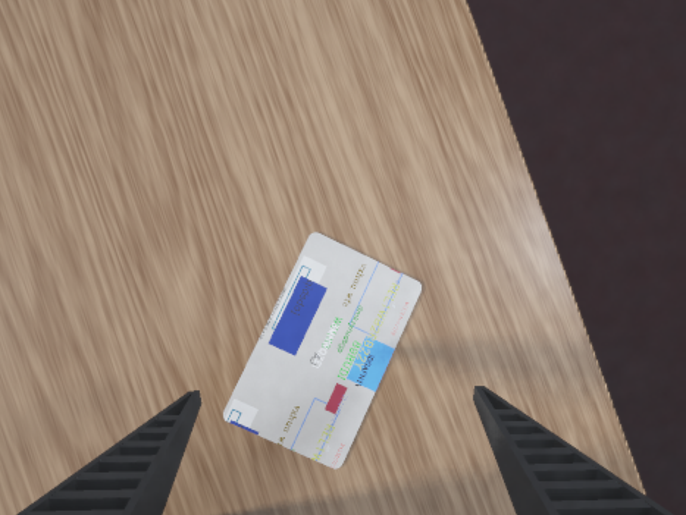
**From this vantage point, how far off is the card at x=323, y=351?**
17.3 cm

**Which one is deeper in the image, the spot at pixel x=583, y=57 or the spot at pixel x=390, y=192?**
the spot at pixel x=583, y=57

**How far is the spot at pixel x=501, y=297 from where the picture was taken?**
18.3 cm

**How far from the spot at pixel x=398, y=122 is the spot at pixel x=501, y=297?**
9.0 cm

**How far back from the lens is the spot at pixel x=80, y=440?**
16.4 cm

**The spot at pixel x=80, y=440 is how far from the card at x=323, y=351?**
10.2 cm

